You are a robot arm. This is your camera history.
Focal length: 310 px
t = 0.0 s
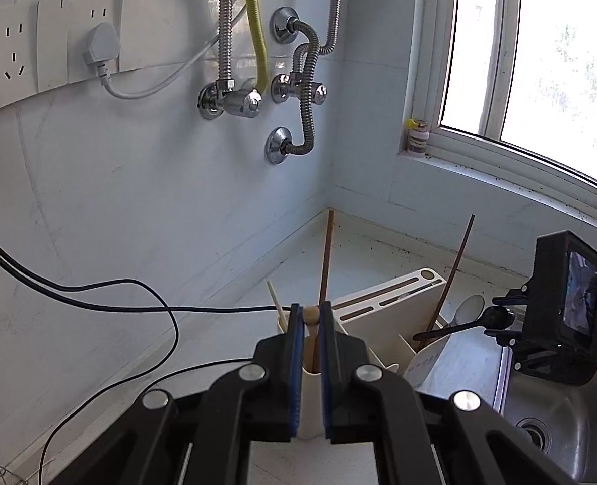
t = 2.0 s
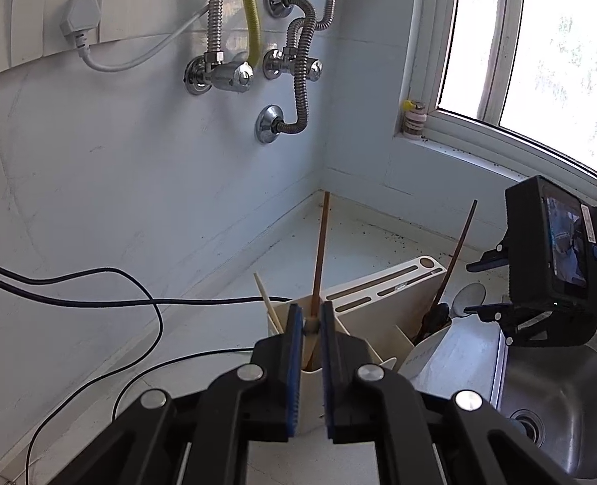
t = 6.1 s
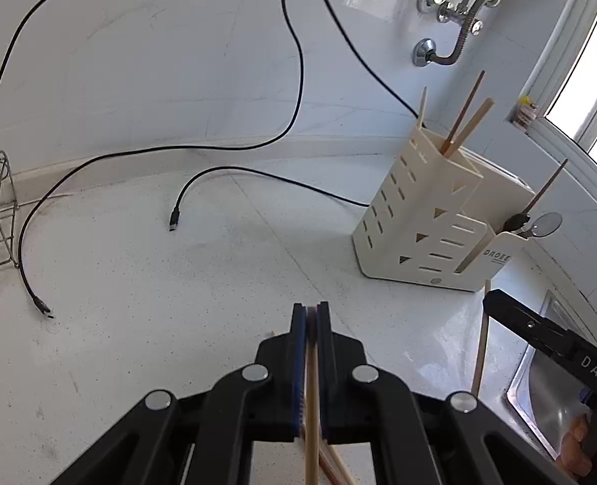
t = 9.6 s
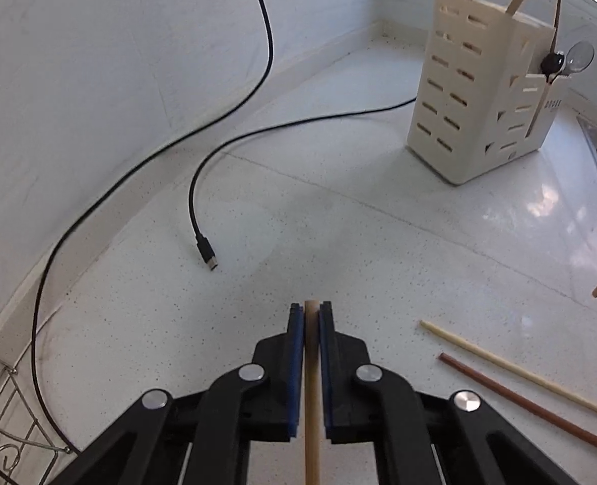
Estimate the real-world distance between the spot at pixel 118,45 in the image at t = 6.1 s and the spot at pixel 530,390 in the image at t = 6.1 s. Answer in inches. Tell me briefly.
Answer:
About 26.0in, straight-line.
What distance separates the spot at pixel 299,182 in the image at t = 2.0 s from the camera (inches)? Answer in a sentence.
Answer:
That's 25.5in.
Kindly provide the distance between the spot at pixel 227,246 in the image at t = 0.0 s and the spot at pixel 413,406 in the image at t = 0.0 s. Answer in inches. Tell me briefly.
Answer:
Around 18.1in.
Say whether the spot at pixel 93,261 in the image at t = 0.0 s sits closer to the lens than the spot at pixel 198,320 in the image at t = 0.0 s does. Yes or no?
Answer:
Yes
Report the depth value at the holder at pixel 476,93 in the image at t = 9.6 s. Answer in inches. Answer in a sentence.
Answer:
It's about 7.5in away.
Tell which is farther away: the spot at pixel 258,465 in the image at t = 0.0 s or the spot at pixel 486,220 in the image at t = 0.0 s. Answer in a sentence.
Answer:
The spot at pixel 486,220 in the image at t = 0.0 s is more distant.
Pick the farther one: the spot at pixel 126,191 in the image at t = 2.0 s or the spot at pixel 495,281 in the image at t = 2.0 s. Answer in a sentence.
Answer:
The spot at pixel 495,281 in the image at t = 2.0 s is the farther one.
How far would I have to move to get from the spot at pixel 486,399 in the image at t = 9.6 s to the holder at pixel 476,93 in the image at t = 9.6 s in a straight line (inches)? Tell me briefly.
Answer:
Just about 8.7in.
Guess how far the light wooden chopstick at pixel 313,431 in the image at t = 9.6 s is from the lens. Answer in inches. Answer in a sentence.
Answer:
The light wooden chopstick at pixel 313,431 in the image at t = 9.6 s sits about 4.3in away.
